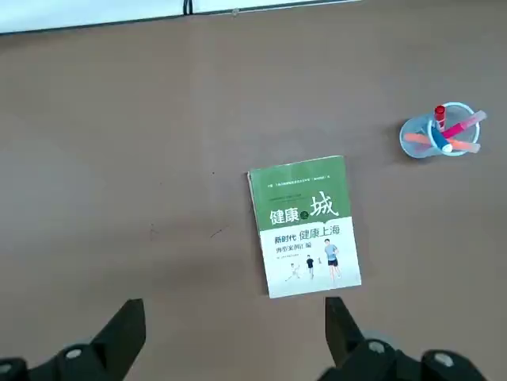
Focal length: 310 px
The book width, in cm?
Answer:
17.3 centimetres
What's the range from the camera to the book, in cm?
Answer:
55.9 centimetres
